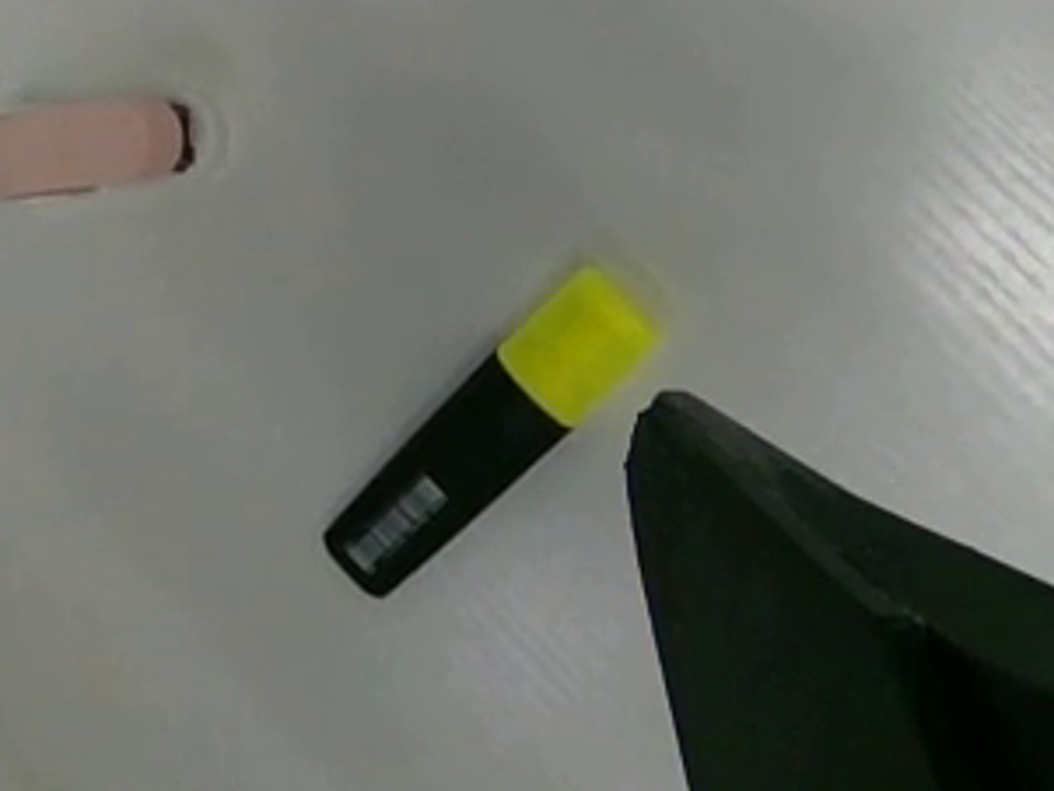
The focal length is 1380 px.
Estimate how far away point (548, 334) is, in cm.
34.1
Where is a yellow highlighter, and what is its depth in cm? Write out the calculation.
Pixel: (593, 334)
Edges: (351, 574), (629, 296)
Size in the image = √((629 - 351)² + (574 - 296)²) = 393 px
Actual size ≈ 10.4 cm
Depth = focal length × actual size / size in the image = 1380 × 10.4 / 393 = 36.5 cm
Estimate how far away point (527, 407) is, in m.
0.343
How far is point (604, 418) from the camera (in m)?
0.351
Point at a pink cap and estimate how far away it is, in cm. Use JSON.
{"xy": [103, 141], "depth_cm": 35.3}
